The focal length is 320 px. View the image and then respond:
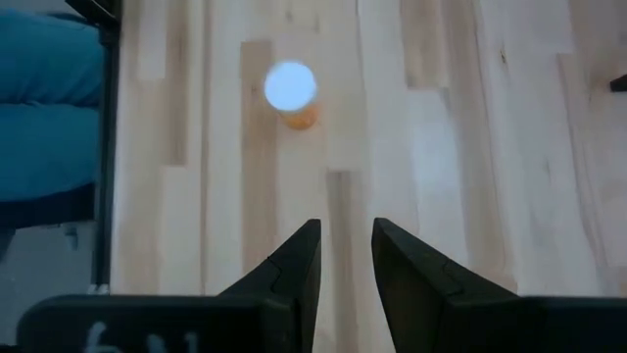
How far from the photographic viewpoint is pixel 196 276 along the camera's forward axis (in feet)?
1.066

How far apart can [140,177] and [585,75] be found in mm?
478

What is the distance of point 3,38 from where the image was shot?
55.2 cm

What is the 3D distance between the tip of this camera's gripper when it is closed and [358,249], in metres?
0.215

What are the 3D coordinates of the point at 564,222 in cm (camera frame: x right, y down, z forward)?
(23.9, 4.2, 30.3)

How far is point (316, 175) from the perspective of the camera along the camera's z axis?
0.330 metres

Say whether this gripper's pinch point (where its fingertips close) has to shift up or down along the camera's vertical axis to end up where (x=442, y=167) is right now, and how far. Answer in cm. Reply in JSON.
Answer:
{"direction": "up", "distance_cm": 3.0}

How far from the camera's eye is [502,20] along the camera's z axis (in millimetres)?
337

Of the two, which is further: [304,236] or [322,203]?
[322,203]

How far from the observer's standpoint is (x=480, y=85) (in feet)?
1.079

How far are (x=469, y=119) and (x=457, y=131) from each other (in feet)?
0.062

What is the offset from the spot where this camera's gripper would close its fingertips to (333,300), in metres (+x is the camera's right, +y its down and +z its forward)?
(0.006, 0.101, 0.202)

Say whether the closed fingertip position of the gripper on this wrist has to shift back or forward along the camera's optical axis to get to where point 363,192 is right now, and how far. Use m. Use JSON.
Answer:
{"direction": "forward", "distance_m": 0.214}

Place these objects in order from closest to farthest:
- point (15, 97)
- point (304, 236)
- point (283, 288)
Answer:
point (283, 288) → point (304, 236) → point (15, 97)

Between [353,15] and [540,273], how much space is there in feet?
1.066

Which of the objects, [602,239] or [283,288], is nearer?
[283,288]

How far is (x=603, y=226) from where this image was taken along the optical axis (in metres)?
0.300

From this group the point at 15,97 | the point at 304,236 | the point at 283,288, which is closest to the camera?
the point at 283,288

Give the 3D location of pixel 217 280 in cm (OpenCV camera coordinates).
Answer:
(-10.0, 10.4, 32.3)

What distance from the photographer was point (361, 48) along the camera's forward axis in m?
0.345

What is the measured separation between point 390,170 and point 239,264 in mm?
181

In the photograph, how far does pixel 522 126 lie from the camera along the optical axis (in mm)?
319

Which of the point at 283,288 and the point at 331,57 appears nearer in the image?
the point at 283,288

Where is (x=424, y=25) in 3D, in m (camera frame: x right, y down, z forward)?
(0.118, -0.165, 0.343)

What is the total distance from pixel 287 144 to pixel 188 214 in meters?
0.127

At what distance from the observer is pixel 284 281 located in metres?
0.064

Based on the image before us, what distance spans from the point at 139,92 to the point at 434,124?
0.326 metres
